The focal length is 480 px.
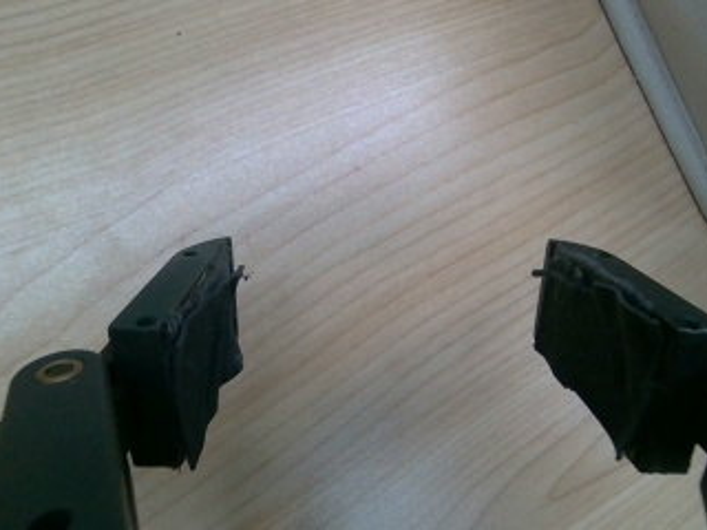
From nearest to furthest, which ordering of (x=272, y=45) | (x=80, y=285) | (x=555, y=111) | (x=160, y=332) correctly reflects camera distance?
1. (x=160, y=332)
2. (x=80, y=285)
3. (x=272, y=45)
4. (x=555, y=111)

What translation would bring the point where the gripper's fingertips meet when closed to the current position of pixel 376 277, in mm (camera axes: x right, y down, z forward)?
(0, -4, 26)

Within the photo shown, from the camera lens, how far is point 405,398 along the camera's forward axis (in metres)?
0.137

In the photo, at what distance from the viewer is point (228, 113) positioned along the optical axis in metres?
0.133

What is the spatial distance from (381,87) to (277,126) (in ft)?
0.116

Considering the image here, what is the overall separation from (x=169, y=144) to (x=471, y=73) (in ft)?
0.319

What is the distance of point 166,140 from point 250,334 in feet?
0.187

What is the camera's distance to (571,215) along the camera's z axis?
161 millimetres

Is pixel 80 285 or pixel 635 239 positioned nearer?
pixel 80 285

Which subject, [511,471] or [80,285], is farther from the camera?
[511,471]

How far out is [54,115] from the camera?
0.120 m

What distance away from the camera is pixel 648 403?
0.072 m

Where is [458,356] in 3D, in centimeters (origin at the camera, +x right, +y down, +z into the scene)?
(3.1, 2.7, 14.4)

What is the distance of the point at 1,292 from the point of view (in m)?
0.112

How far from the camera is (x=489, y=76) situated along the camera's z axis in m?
0.158

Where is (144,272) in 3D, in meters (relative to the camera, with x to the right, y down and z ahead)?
(-0.054, 0.002, 0.122)

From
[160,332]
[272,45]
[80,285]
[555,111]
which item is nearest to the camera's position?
[160,332]

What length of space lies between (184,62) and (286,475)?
4.55 inches

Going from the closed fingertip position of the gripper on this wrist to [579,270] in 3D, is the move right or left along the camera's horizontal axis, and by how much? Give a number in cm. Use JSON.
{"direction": "right", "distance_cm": 3.5}

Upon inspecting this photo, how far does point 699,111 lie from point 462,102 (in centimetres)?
8.2

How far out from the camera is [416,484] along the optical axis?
0.135 meters

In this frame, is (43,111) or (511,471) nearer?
(43,111)

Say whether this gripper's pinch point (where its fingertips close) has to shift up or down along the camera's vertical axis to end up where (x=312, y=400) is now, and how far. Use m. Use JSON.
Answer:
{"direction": "down", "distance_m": 0.029}

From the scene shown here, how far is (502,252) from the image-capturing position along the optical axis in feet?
0.498

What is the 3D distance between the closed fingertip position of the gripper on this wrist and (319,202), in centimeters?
3.8

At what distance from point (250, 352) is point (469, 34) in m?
0.123

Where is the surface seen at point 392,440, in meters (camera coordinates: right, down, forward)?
(0.011, 0.049, 0.135)
